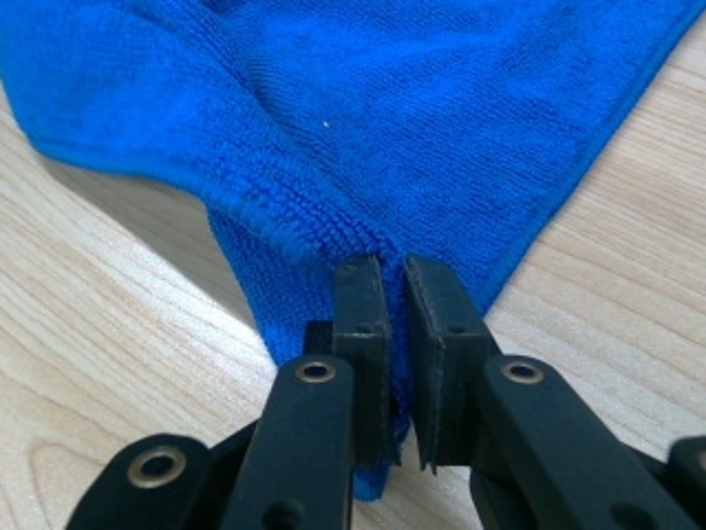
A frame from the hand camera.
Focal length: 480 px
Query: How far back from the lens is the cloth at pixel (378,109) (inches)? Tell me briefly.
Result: Depth: 7 inches.
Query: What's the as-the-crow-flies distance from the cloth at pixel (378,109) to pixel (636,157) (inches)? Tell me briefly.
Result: My estimate is 3 inches.
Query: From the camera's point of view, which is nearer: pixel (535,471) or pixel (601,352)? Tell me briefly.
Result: Pixel (535,471) is the nearer one.
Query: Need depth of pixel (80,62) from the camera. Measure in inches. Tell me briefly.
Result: Maybe 6 inches.
